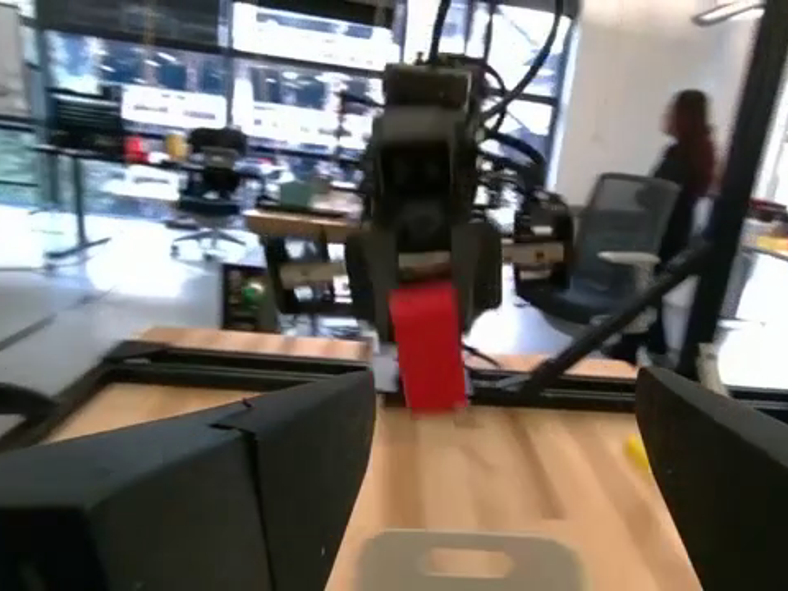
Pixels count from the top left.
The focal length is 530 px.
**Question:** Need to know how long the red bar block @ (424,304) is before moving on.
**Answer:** 2.5 in

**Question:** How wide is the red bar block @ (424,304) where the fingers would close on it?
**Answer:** 1.2 in

